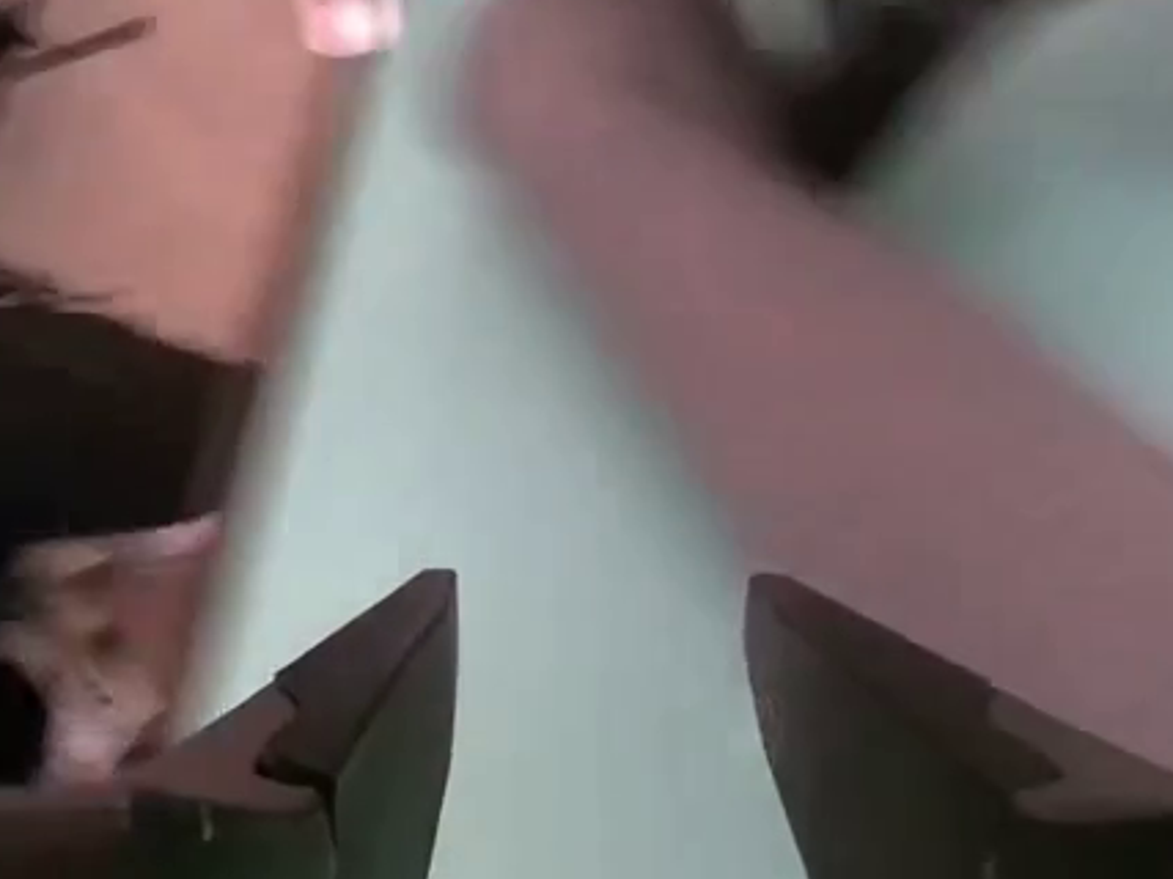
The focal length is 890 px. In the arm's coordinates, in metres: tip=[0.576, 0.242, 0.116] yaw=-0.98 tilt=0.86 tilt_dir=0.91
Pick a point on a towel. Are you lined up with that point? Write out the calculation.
Towel: pixel (841, 484)
Where the gripper would land if it went straight down: (724, 735)
Offset right in the picture ≈ 0.034 m
Offset up in the picture ≈ 0.058 m
Picture right, in the arm's axes = (cos(yaw), sin(yaw)) = (cos(-0.98), sin(-0.98)) = (0.557, -0.830)
Picture up, in the arm's axes = (-sin(yaw), cos(yaw)) = (0.830, 0.557)
Move = offset right * picture right + offset up * picture up = 0.034 * (0.557, -0.830) + 0.058 * (0.830, 0.557) = (0.067, 0.004) m
Target = tip + move = (0.576, 0.242) + (0.067, 0.004) = (0.643, 0.246) m
Distance to move = sqrt(0.067^2 + 0.004^2) = 0.067 m
Lined up (within 0.02 m)? 0.067 >= 0.02, so no
